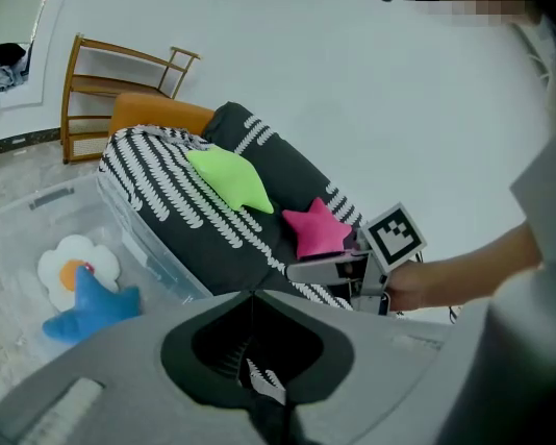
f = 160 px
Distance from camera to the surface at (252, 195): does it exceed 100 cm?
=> Nope
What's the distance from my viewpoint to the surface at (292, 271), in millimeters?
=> Roughly 219 mm
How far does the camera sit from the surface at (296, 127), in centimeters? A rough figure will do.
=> Roughly 82 cm
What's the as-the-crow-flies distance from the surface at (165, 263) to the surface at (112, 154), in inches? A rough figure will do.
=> Roughly 19 in
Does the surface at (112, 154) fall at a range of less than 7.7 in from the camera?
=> Nope
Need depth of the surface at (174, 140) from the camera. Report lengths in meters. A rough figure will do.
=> Roughly 0.59 m
